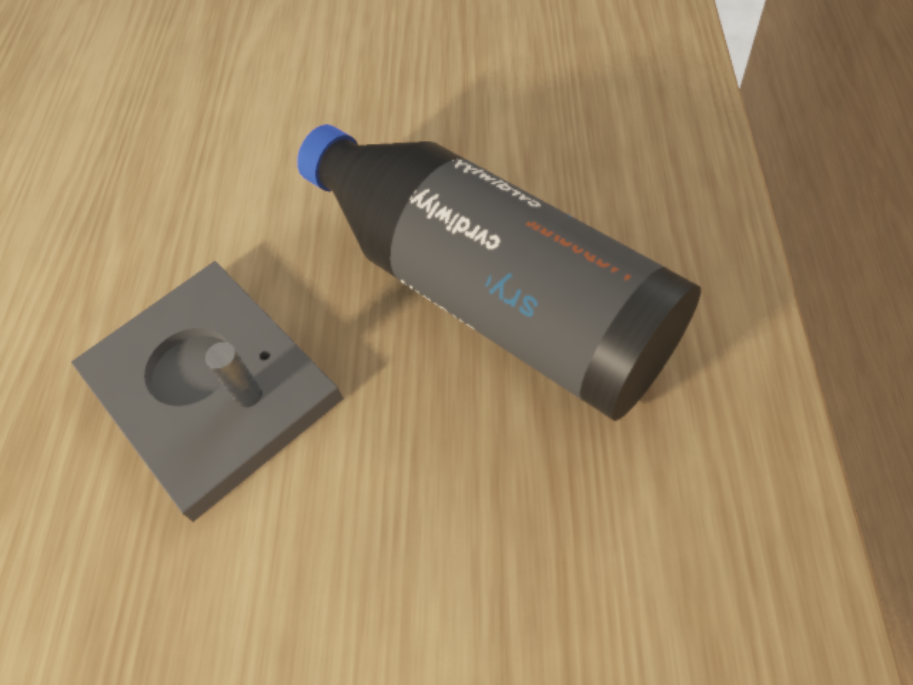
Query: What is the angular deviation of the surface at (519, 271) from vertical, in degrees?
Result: Approx. 61°
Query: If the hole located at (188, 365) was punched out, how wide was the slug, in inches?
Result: Approx. 1.6 inches
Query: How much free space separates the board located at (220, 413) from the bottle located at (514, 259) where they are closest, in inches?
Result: Approx. 2.0 inches
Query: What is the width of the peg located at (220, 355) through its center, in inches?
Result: Approx. 0.5 inches
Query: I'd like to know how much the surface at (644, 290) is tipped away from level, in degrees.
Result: Approx. 5°
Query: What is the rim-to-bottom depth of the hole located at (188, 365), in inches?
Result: Approx. 0.3 inches
